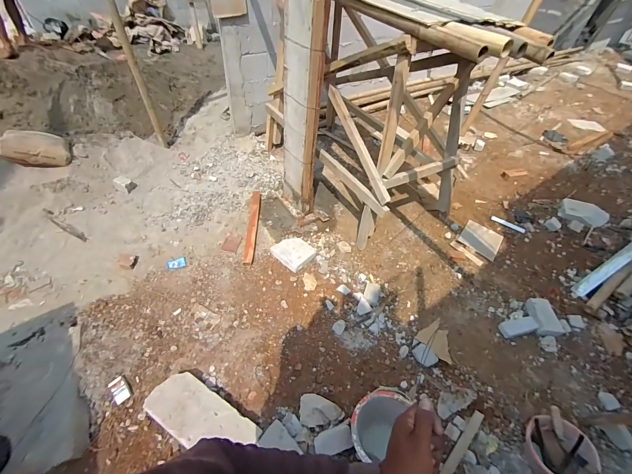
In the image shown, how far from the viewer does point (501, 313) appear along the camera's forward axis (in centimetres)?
174.9

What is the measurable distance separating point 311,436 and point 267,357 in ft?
1.345

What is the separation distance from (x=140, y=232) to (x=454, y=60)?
215.8cm

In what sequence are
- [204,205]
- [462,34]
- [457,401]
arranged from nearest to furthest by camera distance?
[462,34]
[457,401]
[204,205]

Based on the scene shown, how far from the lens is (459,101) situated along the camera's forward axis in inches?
64.28

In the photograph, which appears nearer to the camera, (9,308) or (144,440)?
(144,440)

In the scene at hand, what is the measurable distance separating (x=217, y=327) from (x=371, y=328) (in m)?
0.857

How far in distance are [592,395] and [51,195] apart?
346.3cm

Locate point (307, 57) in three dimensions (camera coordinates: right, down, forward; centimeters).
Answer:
(-4.0, -86.5, 142.8)

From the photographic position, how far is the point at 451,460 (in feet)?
4.157

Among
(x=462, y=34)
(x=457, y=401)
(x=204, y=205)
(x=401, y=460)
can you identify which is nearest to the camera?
(x=401, y=460)

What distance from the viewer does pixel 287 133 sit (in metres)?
1.908

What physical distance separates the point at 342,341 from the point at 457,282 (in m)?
0.851

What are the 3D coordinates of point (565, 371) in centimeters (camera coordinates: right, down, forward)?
(128.5, 69.7, 152.8)

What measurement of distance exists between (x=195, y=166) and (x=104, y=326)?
4.823 ft

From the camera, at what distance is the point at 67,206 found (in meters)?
2.126

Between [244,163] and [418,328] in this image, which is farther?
[244,163]

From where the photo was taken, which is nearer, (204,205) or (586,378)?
(586,378)

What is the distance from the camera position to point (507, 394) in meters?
1.457

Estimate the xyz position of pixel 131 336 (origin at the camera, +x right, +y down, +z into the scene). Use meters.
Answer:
(-0.966, 0.524, 1.550)

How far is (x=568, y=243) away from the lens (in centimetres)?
222.3

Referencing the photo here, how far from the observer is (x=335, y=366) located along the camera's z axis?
1507mm

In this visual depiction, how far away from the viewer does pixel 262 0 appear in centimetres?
219.5
